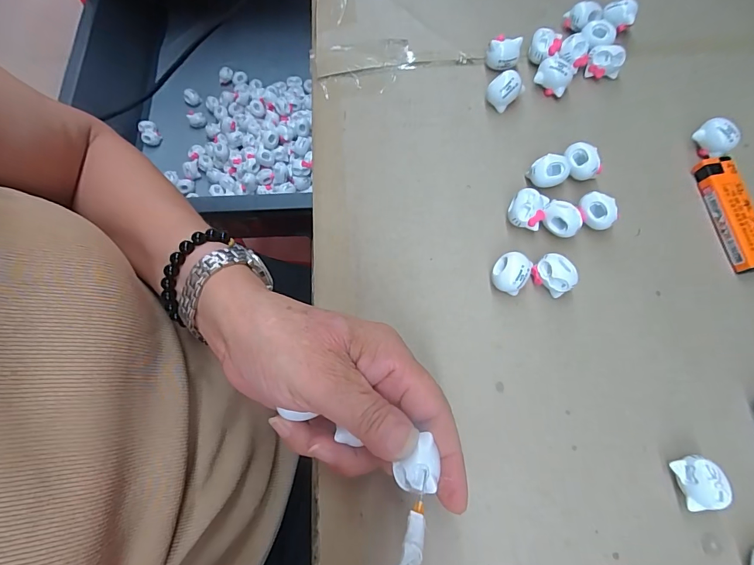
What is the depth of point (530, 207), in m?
0.258
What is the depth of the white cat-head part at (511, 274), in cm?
25.5
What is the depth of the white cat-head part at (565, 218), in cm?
26.3
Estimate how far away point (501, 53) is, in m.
0.297
